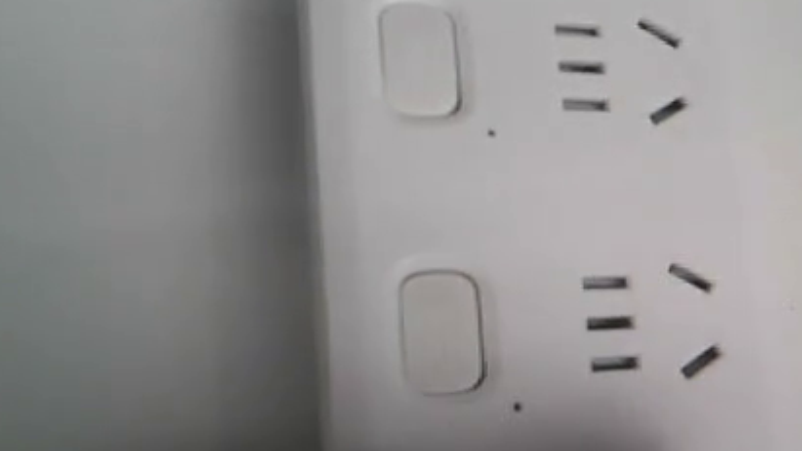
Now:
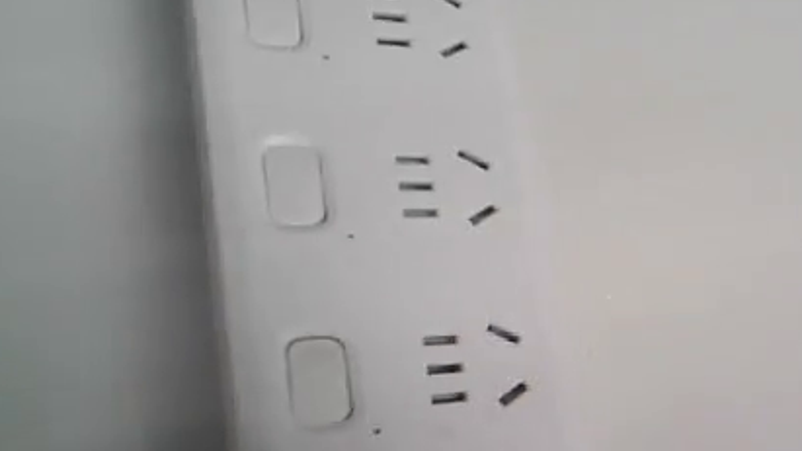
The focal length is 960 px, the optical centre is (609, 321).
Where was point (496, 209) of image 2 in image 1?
[685, 104]
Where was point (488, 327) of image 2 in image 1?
[670, 267]
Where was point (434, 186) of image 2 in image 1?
[604, 68]
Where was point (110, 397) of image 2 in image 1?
[176, 334]
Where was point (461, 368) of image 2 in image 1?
[632, 322]
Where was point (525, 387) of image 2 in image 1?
[717, 354]
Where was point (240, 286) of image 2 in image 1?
[342, 194]
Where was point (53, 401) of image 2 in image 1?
[104, 335]
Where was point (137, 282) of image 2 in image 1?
[216, 184]
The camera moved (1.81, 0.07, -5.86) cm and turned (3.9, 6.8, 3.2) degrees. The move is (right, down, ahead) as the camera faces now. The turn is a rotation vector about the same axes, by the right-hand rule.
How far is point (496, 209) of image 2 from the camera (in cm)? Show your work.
In image 1: (685, 104)
Lens distortion: small
With the camera's turn undone = (685, 104) rotated by (-3.9, -6.8, -3.2) degrees = (560, 171)
Shift in x = 560 - 496 = 64 px
Pixels from centre = 560 - 609 = -49 px
Depth = (focal length * move right - pixels from centre * move ahead) / shift = (960 * 1.81 - (-49) * (-5.86)) / 64 = (1737.6 - 287.14) / 64 = 1450.46 / 64 = 22.7 cm
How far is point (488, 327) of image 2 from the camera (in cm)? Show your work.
In image 1: (670, 267)
Lens distortion: small
With the camera's turn undone = (670, 267) rotated by (-3.9, -6.8, -3.2) degrees = (555, 332)
Shift in x = 555 - 488 = 67 px
Pixels from centre = 555 - 609 = -54 px
Depth = (focal length * move right - pixels from centre * move ahead) / shift = (960 * 1.81 - (-54) * (-5.86)) / 67 = (1737.6 - 316.44) / 67 = 1421.16 / 67 = 21.2 cm
